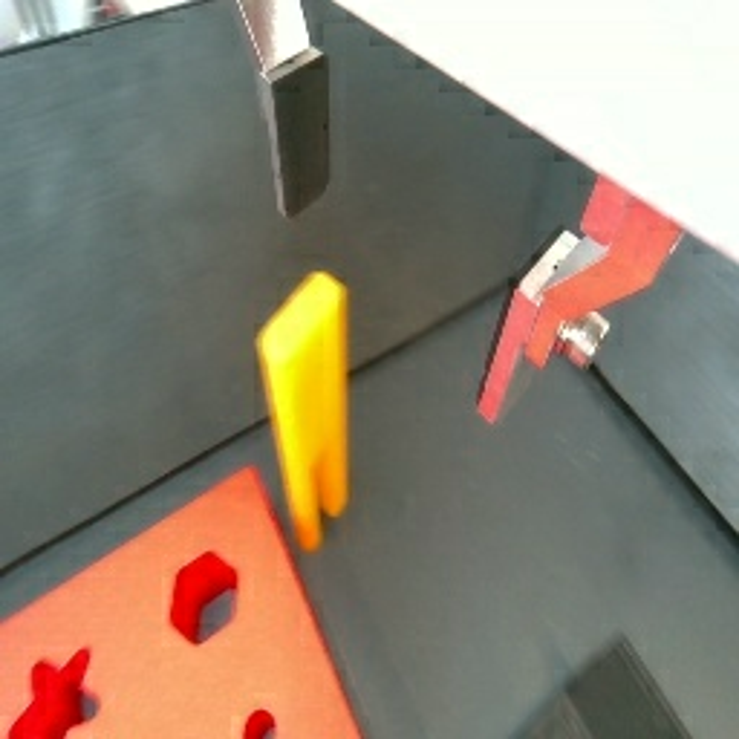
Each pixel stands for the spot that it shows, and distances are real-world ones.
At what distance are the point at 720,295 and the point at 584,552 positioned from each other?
0.166m

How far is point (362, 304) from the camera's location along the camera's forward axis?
346 mm

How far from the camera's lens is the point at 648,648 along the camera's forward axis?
268 mm

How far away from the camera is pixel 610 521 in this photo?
0.305 meters

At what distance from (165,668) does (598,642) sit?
243 millimetres

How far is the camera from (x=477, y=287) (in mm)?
384

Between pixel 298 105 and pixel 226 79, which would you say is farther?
pixel 226 79

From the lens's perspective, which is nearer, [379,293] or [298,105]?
[298,105]

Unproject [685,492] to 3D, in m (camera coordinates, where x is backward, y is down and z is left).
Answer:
(-0.315, 0.063, -0.229)

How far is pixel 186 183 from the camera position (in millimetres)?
291

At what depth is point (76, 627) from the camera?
0.220 metres

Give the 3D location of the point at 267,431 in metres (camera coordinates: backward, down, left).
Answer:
(-0.332, 0.032, 0.069)

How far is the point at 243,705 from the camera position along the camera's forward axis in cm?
20.6

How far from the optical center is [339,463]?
26.6 centimetres

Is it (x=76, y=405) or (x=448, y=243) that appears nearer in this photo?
(x=76, y=405)

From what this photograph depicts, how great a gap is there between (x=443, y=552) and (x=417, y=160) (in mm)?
219

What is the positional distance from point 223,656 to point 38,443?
161 mm
